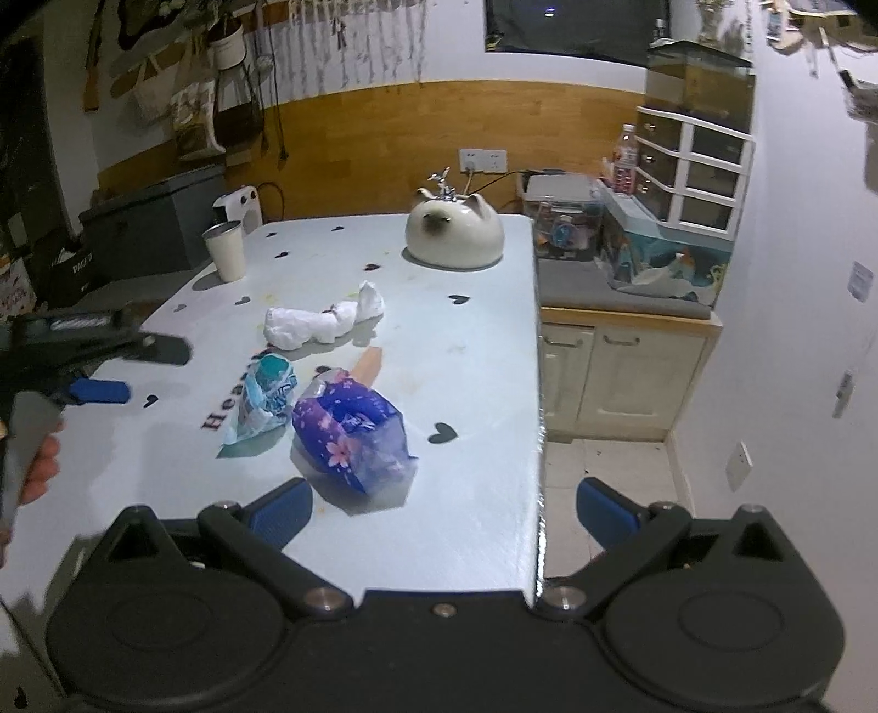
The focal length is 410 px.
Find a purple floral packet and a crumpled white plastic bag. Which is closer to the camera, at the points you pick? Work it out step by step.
Purple floral packet: pixel (354, 436), depth ≈ 30.7 cm
Crumpled white plastic bag: pixel (319, 321), depth ≈ 47.7 cm
Depths: 30.7 < 47.7
Closer to the camera: purple floral packet
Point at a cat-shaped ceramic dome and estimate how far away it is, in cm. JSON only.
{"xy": [456, 236], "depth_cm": 61.4}
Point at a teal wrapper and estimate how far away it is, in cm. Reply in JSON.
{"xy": [264, 401], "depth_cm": 36.1}
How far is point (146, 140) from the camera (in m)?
1.330
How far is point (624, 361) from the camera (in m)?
1.083
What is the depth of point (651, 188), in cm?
89.2
